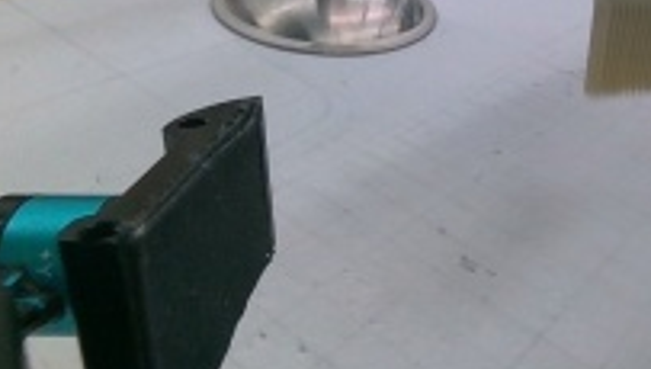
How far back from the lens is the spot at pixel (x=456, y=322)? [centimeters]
Around 25.0cm.
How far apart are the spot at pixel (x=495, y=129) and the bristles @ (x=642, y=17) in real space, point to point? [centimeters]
Around 17.0cm, point to point.
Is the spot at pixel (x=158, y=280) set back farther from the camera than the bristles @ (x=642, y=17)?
No.
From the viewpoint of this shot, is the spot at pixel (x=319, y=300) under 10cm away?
No.
